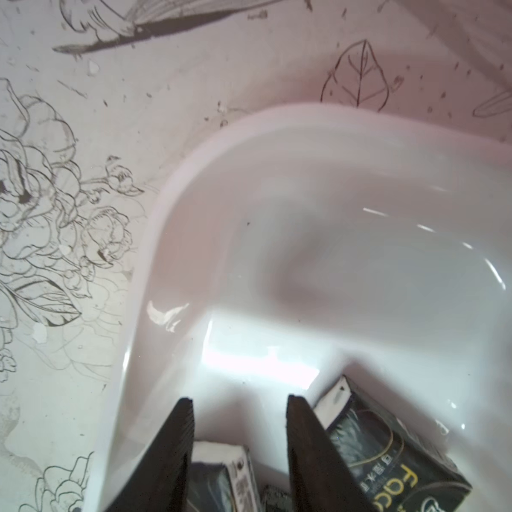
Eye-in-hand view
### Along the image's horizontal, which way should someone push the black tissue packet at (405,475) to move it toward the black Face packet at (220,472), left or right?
left

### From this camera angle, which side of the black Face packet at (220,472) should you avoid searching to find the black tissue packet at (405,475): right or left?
left

